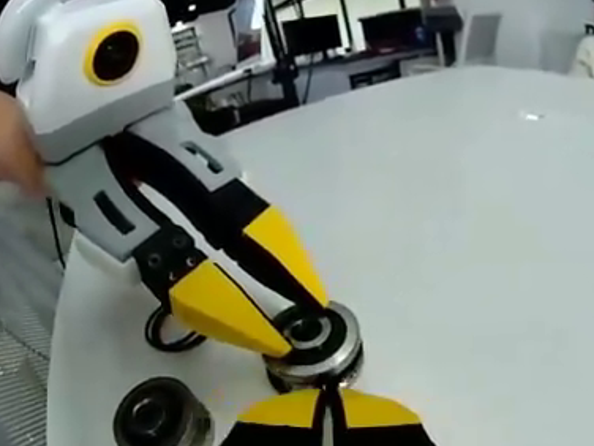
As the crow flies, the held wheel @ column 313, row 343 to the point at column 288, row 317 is 1.9 cm.
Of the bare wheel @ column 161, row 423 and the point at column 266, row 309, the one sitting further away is the point at column 266, row 309.
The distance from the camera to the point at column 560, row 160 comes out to 21.6 cm.
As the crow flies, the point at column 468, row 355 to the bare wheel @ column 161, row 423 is 12.4 cm.
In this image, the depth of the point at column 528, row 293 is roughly 12.8 cm.
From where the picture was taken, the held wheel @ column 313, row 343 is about 12.4 cm away.
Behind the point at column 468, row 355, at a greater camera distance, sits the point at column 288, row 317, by 2.4 cm.
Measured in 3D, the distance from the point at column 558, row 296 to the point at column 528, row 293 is 1.6 cm.
